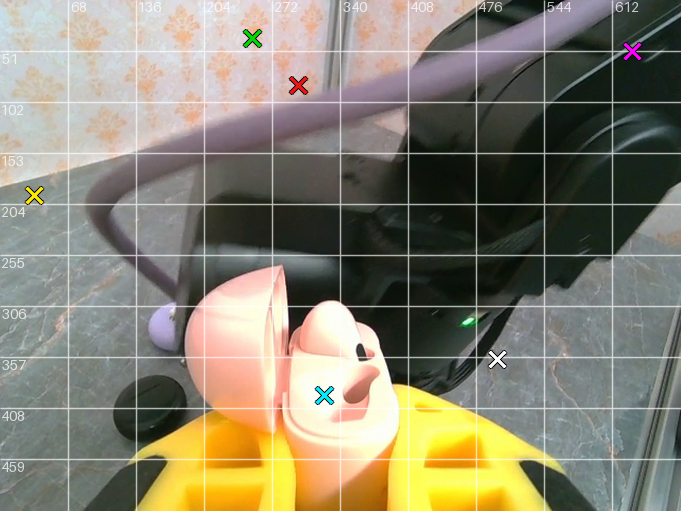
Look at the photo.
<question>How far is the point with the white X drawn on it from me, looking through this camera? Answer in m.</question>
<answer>About 0.392 metres.</answer>
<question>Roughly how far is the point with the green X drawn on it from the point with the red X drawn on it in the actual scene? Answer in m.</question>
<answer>About 0.153 metres.</answer>
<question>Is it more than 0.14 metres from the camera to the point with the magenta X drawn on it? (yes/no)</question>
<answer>No.</answer>
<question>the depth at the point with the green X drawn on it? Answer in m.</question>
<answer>About 0.737 metres.</answer>
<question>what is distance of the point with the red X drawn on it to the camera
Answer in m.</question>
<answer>About 0.871 metres.</answer>
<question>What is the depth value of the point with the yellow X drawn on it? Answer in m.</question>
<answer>About 0.517 metres.</answer>
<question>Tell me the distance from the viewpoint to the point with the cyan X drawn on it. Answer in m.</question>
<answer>About 0.076 metres.</answer>
